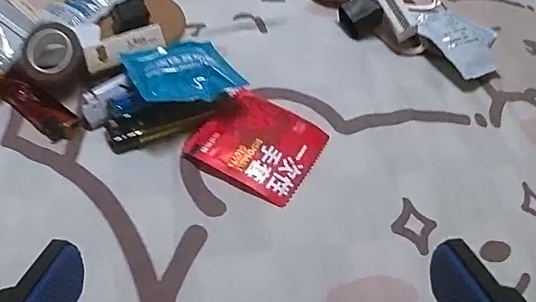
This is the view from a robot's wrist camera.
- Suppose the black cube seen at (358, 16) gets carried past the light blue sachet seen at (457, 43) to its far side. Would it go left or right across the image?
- right
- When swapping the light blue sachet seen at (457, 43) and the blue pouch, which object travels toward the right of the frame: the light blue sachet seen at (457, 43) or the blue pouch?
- the blue pouch
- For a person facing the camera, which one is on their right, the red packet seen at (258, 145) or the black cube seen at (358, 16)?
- the red packet
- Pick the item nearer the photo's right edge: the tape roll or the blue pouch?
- the blue pouch
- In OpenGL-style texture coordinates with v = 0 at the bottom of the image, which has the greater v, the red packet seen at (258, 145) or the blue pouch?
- the blue pouch
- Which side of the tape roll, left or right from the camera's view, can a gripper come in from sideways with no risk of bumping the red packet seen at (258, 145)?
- left
